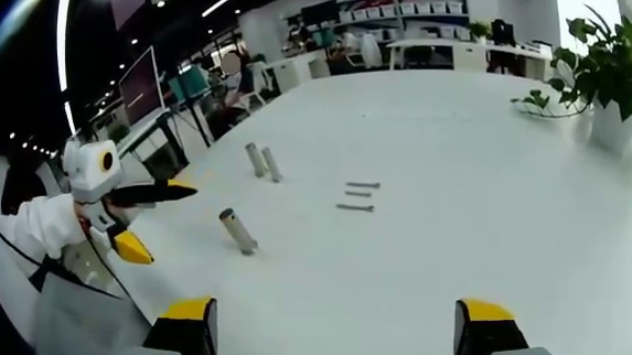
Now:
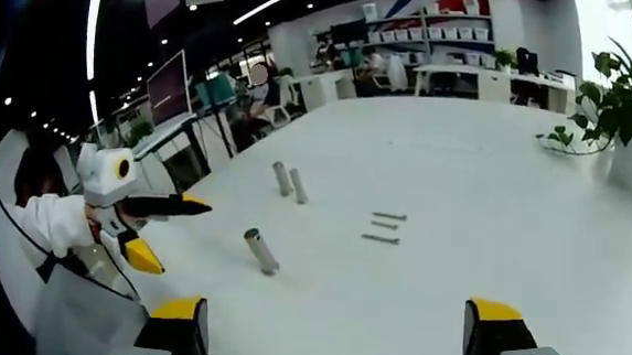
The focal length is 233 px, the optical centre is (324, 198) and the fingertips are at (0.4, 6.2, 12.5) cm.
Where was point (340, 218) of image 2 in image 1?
[314, 192]
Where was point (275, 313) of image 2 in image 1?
[256, 291]
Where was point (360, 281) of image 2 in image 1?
[336, 252]
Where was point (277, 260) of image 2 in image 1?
[254, 239]
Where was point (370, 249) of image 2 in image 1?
[345, 219]
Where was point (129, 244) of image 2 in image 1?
[118, 237]
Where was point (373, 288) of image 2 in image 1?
[349, 257]
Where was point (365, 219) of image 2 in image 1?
[339, 190]
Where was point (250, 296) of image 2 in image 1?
[233, 277]
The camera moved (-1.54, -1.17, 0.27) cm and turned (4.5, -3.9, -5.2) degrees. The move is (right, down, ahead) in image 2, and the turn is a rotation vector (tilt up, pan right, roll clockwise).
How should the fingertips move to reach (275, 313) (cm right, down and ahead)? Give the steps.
In image 1: (256, 291)
Lens distortion: too large to triangulate
Depth ≈ 23.2 cm
Right of the camera ≈ -5.5 cm
Down from the camera ≈ 12.8 cm
Offset = (right, down, depth) − fingertips = (-5.5, 12.8, 23.2) − (0.4, 6.2, 12.5) = (-5.9, 6.6, 10.7) cm
Between the fingers? no
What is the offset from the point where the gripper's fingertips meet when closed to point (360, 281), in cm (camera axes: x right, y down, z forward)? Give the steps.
In image 1: (336, 252)
Lens distortion: too large to triangulate
Depth ≈ 24.8 cm
Right of the camera ≈ 4.0 cm
Down from the camera ≈ 9.3 cm
Offset = (right, down, depth) − fingertips = (4.0, 9.3, 24.8) − (0.4, 6.2, 12.5) = (3.6, 3.1, 12.3) cm
Between the fingers? no
